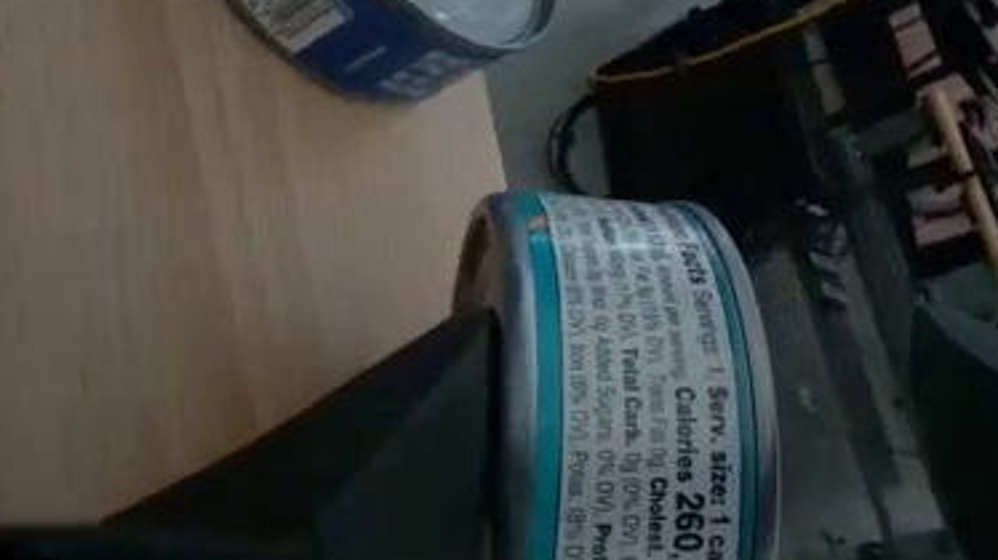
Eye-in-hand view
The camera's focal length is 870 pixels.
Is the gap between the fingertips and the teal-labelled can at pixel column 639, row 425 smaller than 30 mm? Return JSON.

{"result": true}

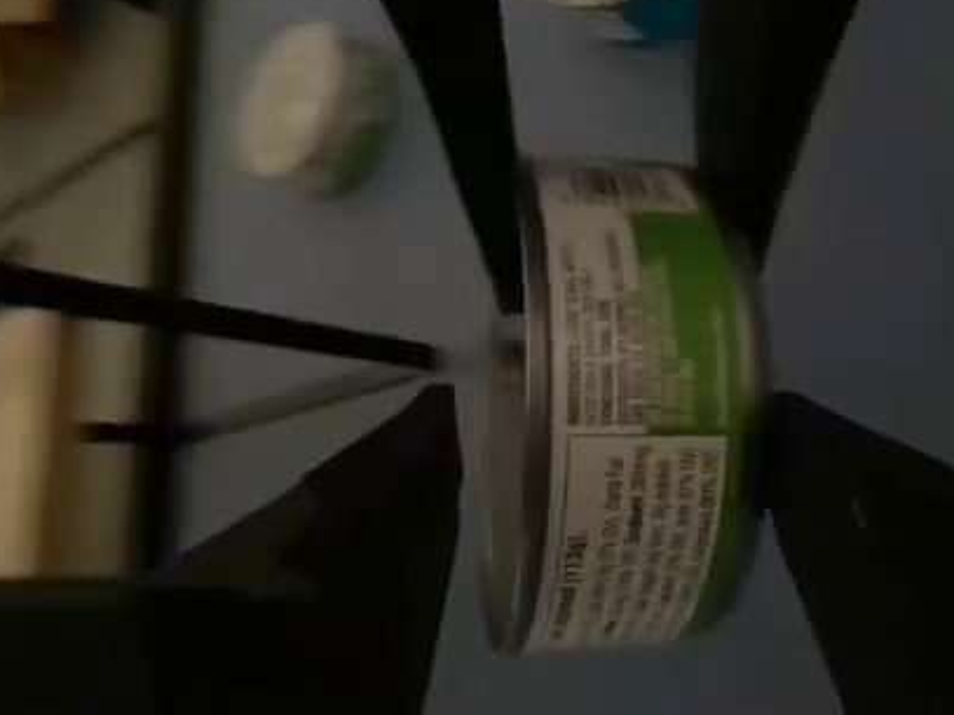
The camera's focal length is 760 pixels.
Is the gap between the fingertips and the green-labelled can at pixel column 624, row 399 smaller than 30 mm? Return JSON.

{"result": true}

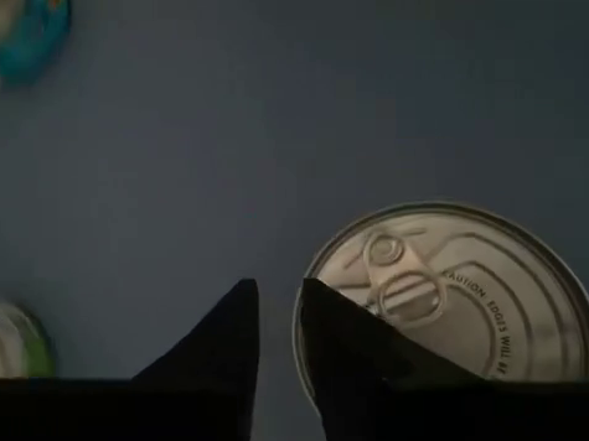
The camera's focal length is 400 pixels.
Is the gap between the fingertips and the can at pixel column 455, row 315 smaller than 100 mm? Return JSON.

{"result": true}

